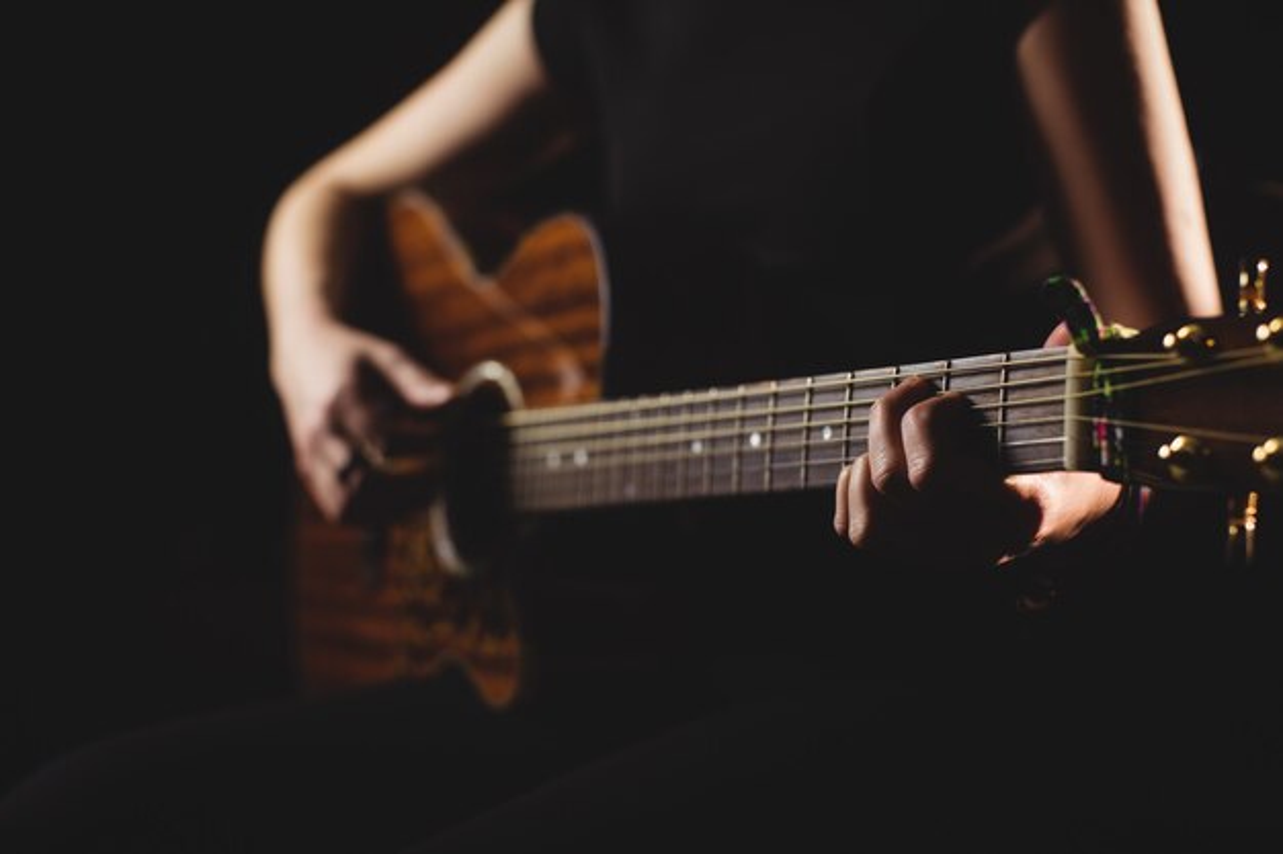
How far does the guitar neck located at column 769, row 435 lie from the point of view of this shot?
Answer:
701 mm
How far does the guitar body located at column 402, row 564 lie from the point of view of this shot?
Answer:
1073 mm
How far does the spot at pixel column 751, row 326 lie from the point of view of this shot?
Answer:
789 mm
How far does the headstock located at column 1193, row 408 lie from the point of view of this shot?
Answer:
561 mm
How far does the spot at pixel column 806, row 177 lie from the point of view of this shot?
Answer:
854 mm
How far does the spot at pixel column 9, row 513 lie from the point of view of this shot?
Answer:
1270 mm
